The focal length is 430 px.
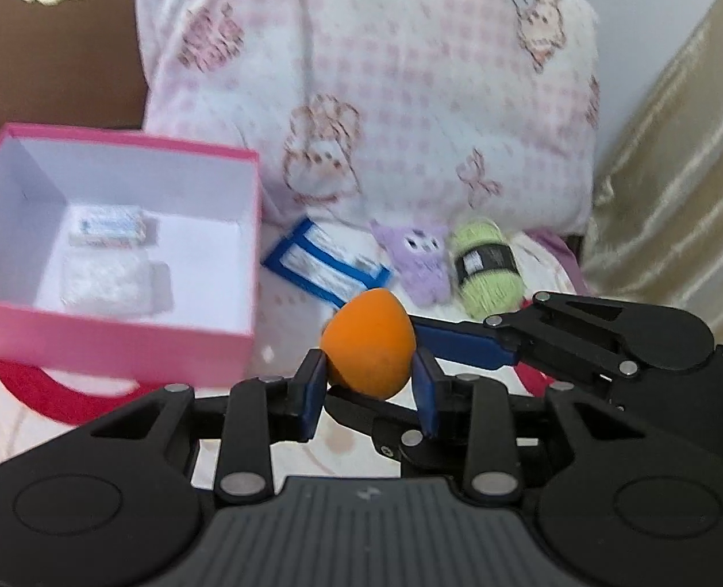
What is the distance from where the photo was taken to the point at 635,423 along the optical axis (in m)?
0.074

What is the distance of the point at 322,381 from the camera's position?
13.9 centimetres

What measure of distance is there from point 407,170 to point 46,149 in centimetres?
42.1

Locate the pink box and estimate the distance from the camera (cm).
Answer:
[91,347], 28.5 cm

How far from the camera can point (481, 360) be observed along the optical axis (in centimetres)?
17.6

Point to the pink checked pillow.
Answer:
(390,95)

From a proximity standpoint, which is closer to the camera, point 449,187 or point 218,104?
point 218,104

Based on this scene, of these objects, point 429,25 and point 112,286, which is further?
point 429,25

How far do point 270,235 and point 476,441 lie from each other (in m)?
0.442

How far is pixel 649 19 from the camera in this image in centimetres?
57.1

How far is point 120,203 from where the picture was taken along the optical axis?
423 millimetres

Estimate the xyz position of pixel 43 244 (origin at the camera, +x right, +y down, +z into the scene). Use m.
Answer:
(-0.344, -0.046, 0.369)

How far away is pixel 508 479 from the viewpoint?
0.063 metres

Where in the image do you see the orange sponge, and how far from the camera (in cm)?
(368,346), 16.6 cm

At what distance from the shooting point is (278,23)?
15.22 inches

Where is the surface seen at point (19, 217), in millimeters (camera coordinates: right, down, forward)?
(-390, -77, 369)

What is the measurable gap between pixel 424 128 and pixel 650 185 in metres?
0.618

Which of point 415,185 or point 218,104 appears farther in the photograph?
point 415,185

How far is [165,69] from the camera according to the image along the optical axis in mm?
389

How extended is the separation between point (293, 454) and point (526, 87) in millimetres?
521
